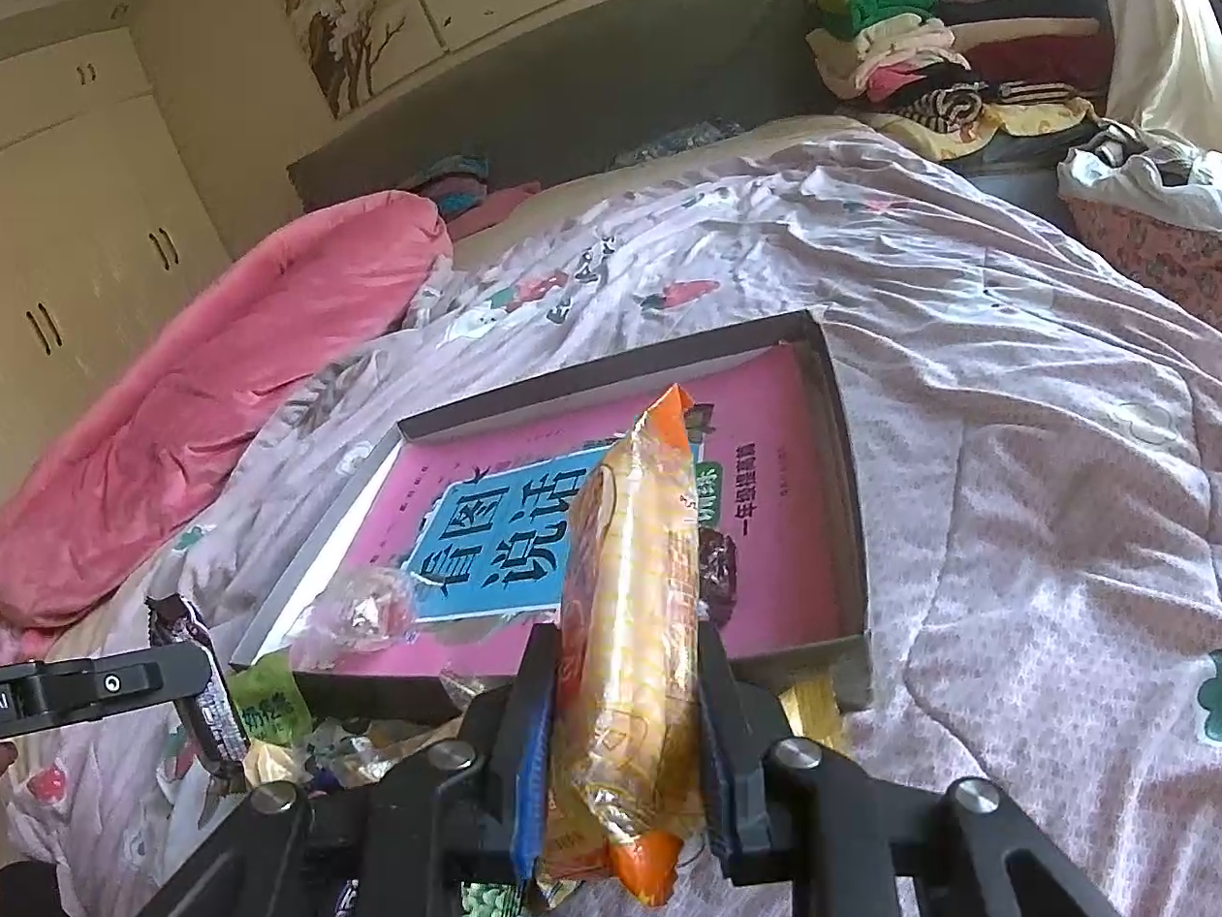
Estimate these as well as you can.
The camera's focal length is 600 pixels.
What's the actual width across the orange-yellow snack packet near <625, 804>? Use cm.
2.3 centimeters

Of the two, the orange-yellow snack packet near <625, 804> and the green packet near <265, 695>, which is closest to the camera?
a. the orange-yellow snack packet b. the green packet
a.

